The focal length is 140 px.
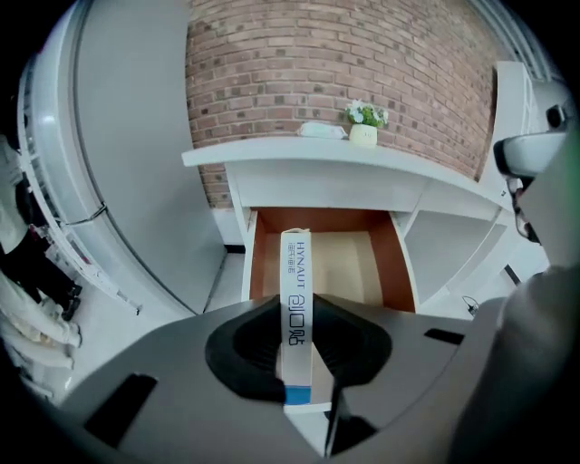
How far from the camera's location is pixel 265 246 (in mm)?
316

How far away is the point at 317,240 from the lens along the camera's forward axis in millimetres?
330

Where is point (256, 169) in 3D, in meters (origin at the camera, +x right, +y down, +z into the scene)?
(-0.045, -0.077, 0.163)

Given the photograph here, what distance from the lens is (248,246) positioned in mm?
222

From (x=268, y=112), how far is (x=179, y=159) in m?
0.444

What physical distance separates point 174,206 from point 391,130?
1.097 m

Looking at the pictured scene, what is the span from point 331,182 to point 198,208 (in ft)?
2.298

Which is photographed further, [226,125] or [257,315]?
[226,125]

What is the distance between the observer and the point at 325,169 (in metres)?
0.163

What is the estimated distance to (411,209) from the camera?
198 millimetres

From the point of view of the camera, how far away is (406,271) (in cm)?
19.7

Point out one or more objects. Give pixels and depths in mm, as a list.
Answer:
- open brown-lined drawer (264, 264): 298 mm

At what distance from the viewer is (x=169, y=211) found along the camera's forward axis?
433 millimetres

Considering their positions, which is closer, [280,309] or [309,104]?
[280,309]

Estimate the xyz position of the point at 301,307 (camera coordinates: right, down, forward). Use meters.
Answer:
(0.007, 0.055, 0.089)

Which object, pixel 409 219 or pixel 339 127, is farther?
pixel 339 127

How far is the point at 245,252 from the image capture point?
979 millimetres

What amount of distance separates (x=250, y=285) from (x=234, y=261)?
0.805m
